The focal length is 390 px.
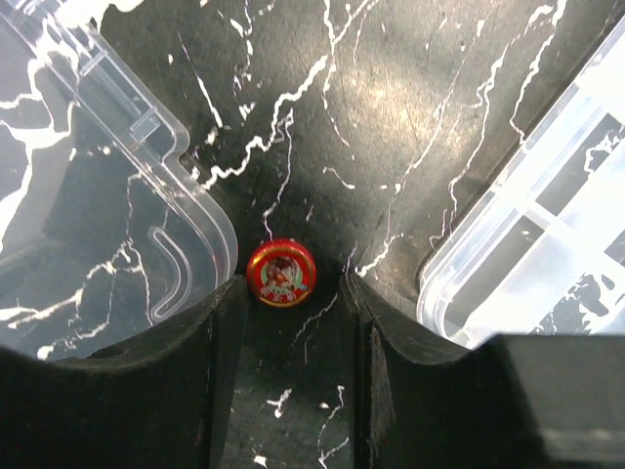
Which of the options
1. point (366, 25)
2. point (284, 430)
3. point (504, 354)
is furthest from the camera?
point (284, 430)

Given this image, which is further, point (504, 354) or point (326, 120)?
point (326, 120)

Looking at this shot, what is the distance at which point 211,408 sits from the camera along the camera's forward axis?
0.301 feet

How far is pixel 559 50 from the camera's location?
13.0 cm

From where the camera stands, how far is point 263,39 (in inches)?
4.98

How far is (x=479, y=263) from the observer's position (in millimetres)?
151

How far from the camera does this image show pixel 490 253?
150 millimetres

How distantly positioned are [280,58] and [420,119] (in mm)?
53

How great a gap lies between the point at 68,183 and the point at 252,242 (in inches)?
2.75

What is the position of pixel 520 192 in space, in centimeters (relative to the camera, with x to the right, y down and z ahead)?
(7.8, -1.7, 14.4)

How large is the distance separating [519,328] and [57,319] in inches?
7.53

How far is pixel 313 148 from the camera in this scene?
0.451 ft

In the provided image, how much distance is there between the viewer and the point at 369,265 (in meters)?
0.151

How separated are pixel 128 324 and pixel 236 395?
0.055 meters

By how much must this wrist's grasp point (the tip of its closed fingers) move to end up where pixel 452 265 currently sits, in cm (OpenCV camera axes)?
(6.3, -0.6, 0.2)

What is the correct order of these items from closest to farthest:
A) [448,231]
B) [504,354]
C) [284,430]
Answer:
[504,354] < [448,231] < [284,430]

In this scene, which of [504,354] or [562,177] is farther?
[562,177]

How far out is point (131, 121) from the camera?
0.133m

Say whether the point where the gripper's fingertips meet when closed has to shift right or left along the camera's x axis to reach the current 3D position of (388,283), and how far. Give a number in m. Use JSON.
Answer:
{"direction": "right", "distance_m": 0.038}

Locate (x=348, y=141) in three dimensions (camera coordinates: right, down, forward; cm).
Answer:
(1.2, -3.5, 13.7)

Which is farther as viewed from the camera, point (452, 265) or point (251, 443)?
point (251, 443)

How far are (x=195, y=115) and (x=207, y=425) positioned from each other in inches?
3.87

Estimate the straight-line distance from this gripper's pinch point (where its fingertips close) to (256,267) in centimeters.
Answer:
1.5

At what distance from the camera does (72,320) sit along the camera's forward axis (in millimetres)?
155

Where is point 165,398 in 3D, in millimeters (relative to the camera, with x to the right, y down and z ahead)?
(-24, 26, 63)

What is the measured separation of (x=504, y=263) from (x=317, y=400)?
98 mm

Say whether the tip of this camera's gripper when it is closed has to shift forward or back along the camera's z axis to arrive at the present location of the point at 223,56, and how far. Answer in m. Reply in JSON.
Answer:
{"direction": "back", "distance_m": 0.022}
